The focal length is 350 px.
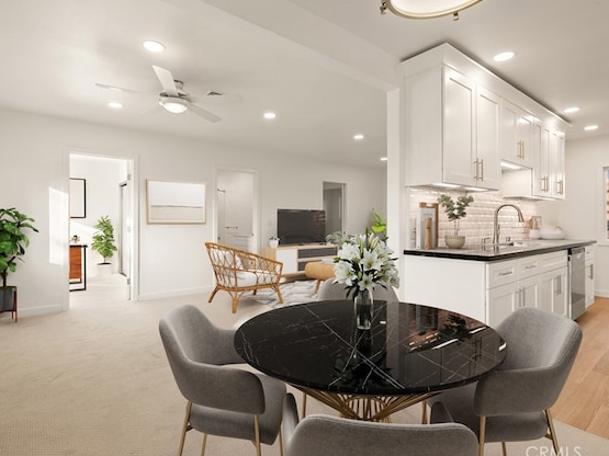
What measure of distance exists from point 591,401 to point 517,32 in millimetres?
2646

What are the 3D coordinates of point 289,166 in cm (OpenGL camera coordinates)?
(-33, 129, -728)

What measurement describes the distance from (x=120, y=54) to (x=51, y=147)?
2527mm

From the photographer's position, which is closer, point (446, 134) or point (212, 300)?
point (446, 134)

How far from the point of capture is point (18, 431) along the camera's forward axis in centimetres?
196

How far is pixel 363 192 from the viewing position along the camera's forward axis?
9.05 m

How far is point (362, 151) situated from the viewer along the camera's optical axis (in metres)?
7.12

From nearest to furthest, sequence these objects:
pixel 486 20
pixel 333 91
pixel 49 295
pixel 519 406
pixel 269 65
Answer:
pixel 519 406, pixel 486 20, pixel 269 65, pixel 333 91, pixel 49 295

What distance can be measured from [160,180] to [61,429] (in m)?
4.07

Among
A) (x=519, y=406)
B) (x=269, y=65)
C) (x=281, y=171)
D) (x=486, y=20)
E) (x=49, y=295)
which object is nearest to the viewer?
(x=519, y=406)

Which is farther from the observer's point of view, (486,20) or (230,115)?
(230,115)

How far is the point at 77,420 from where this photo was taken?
6.82 feet

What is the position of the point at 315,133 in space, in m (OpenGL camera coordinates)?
(0.17, 1.50, -5.56)

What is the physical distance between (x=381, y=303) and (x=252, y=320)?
0.77m

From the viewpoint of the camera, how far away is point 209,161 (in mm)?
6020

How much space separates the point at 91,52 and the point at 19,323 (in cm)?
325

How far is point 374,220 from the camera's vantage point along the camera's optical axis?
30.1 feet

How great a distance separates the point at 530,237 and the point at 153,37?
216 inches

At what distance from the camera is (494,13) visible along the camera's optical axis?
95.0 inches

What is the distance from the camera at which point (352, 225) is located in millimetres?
8906

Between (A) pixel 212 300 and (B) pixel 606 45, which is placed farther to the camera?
(A) pixel 212 300

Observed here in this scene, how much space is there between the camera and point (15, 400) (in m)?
2.29

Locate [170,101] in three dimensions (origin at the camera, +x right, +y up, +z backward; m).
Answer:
(-1.28, 1.21, -3.31)
